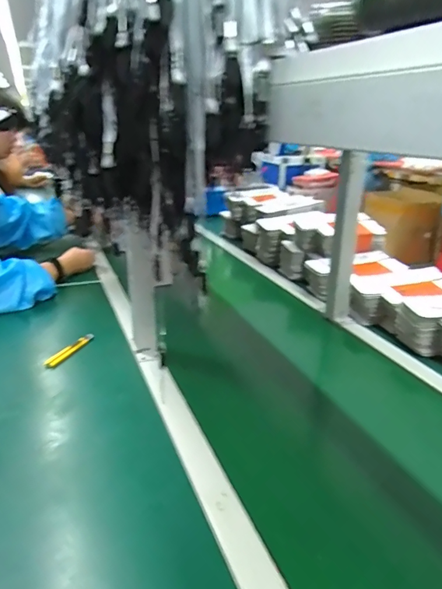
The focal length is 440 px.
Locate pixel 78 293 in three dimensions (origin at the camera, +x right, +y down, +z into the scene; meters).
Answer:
(-0.371, -0.004, 1.157)

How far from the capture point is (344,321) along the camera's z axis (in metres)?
0.988

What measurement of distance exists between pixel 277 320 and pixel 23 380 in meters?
0.793

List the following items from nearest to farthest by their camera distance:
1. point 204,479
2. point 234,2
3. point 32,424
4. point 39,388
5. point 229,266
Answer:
point 234,2
point 204,479
point 32,424
point 39,388
point 229,266

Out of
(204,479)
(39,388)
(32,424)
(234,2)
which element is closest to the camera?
(234,2)

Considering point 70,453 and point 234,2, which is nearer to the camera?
point 234,2

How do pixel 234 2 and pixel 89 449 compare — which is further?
pixel 89 449

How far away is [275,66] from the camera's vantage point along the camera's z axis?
33.3 centimetres

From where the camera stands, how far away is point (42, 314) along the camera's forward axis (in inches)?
40.38

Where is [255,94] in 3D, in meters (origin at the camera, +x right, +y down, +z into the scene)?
(0.025, -0.147, 0.326)

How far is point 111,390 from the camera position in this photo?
0.732 meters

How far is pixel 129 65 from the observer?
0.328m

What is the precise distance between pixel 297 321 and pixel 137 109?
99.3cm

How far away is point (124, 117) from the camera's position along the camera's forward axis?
0.353m

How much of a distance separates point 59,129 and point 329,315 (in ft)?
2.443

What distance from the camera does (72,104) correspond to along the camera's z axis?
38.8cm

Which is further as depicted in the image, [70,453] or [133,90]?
[70,453]

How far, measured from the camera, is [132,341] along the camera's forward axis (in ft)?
2.849

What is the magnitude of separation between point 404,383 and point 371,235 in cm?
42.9

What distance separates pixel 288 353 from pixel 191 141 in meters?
0.983

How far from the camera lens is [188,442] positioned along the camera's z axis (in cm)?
58.5

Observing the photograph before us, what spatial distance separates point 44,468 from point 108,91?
455mm

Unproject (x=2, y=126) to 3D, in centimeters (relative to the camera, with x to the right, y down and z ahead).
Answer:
(-53.9, -41.3, 109.6)
